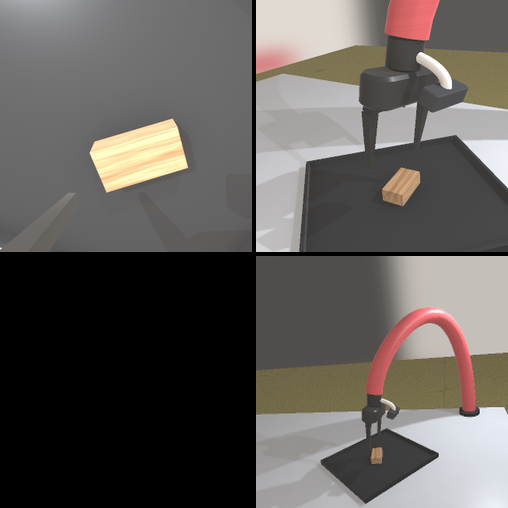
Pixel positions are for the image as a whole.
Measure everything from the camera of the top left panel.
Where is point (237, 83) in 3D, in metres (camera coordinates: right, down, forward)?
(0.092, -0.036, 0.166)

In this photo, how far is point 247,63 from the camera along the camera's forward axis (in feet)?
0.527

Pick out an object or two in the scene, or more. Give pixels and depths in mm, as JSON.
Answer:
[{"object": "tray", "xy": [129, 74], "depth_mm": 168}, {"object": "block", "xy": [138, 155], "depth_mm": 164}]

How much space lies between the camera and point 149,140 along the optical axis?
0.159 m

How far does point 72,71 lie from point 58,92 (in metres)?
0.020

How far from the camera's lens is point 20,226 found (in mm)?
215

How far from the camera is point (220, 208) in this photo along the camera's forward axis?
0.673 ft

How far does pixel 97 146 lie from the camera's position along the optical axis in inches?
6.80

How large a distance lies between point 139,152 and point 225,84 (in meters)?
0.090

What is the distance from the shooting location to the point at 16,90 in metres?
0.176

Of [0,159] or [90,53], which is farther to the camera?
[0,159]

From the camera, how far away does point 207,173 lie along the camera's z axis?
193mm

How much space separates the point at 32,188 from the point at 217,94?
0.586 ft

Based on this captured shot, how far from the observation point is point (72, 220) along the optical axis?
21.2 cm

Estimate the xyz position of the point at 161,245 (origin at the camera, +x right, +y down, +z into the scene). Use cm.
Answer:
(3.7, 12.5, 22.1)

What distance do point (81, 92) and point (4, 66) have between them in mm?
54
